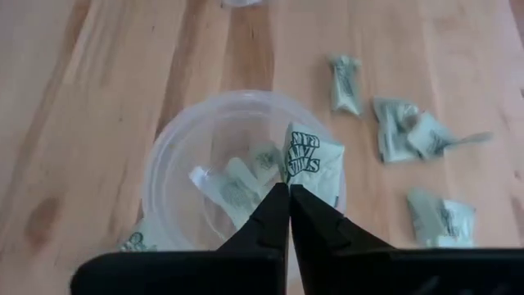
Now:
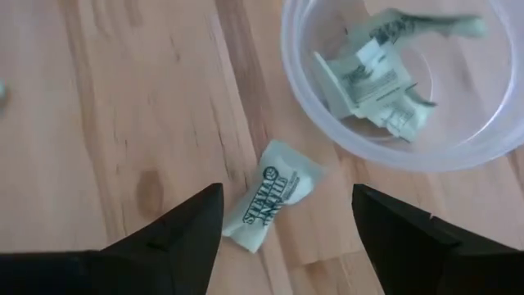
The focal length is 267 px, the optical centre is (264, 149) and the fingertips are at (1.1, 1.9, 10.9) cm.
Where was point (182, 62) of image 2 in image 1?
[122, 124]
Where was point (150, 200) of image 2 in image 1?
[40, 222]
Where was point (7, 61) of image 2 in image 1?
out of view
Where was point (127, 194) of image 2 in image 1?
[25, 211]
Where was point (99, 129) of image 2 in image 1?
[34, 151]
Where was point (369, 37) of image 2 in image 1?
[255, 159]
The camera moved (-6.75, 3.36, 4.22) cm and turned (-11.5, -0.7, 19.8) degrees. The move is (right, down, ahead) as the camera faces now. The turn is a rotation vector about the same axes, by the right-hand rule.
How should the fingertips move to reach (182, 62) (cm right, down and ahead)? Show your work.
Match in image 1: (122, 124)
Lens distortion: small
With the camera's turn undone = (122, 124) rotated by (11.5, 0.7, -19.8) degrees = (114, 120)
Parallax in x = 114 − 182 = -68 px
Pixels from centre = 114 − 264 = -150 px
Depth = (focal length × move right − pixels from centre × move ahead) ÷ parallax = (267 × (-6.75) − (-150) × 4.22) ÷ (-68) = (-1802.25 − (-633)) ÷ (-68) = -1169.25 ÷ (-68) = 17.2 cm
Right of the camera = (x − centre x) × depth ÷ focal length = (182 − 264) × 17.2 ÷ 267 = -5.3 cm
Down from the camera = (y − centre y) × depth ÷ focal length = (62 − 149) × 17.2 ÷ 267 = -5.6 cm
Offset = (right, down, depth) − fingertips = (-5.3, -5.6, 17.2) − (1.1, 1.9, 10.9) = (-6.4, -7.5, 6.3) cm
Would the fingertips close on that exact spot? no
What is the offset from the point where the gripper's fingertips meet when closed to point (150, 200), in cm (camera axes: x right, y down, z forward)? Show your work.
Match in image 1: (40, 222)
Lens distortion: small
With the camera's turn undone = (40, 222) rotated by (11.5, 0.7, -19.8) degrees = (85, 233)
Parallax in x = 85 − 150 = -65 px
Pixels from centre = 85 − 264 = -179 px
Depth = (focal length × move right − pixels from centre × move ahead) ÷ parallax = (267 × (-6.75) − (-179) × 4.22) ÷ (-65) = (-1802.25 − (-755.38)) ÷ (-65) = -1046.87 ÷ (-65) = 16.1 cm
Right of the camera = (x − centre x) × depth ÷ focal length = (150 − 264) × 16.1 ÷ 267 = -6.9 cm
Down from the camera = (y − centre y) × depth ÷ focal length = (200 − 149) × 16.1 ÷ 267 = 3.1 cm
Offset = (right, down, depth) − fingertips = (-6.9, 3.1, 16.1) − (1.1, 1.9, 10.9) = (-8.0, 1.2, 5.2) cm
Would the fingertips close on that exact spot? no
